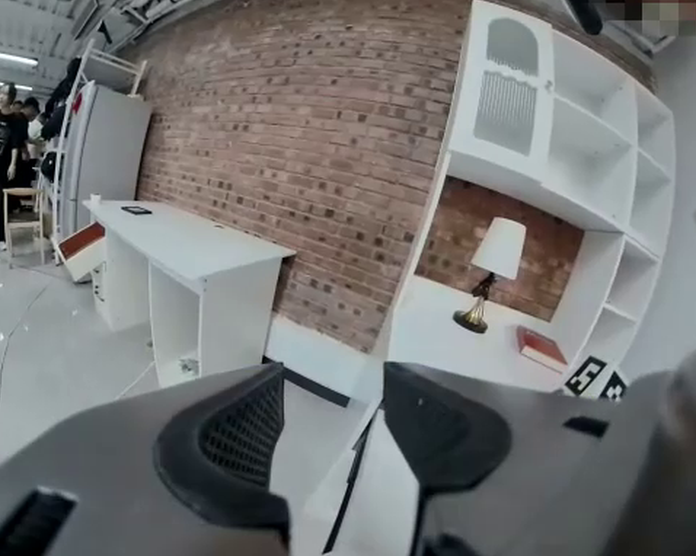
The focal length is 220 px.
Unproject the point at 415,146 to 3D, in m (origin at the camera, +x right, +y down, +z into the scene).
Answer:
(0.302, -0.562, 0.835)

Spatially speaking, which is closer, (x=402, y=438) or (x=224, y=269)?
(x=402, y=438)

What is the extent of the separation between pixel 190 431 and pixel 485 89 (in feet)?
2.809

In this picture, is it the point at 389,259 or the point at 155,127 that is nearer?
the point at 389,259

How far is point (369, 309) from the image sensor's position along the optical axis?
1.063 m

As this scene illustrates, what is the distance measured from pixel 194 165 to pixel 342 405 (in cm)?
175.9

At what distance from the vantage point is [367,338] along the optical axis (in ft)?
3.615

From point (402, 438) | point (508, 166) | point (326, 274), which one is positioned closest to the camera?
point (402, 438)

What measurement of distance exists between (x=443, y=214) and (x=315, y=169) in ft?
2.047

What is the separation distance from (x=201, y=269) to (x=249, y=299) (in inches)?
11.67

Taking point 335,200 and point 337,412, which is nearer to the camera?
point 335,200

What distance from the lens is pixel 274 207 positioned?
41.78 inches

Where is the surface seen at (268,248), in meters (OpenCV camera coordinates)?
(-0.384, -0.141, 1.015)

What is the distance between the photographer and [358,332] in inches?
43.54

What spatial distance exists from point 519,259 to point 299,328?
3.409ft

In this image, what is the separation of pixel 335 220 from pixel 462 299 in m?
0.654

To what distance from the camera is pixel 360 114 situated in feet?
2.789

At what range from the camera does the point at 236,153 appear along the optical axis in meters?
1.044

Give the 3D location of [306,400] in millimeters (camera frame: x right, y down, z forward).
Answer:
(-220, 689, 1144)

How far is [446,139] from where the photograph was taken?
62.4 cm

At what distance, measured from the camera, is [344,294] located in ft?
3.533

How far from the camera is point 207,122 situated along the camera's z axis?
41.11 inches

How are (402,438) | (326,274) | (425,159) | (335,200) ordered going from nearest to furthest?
1. (402,438)
2. (425,159)
3. (335,200)
4. (326,274)
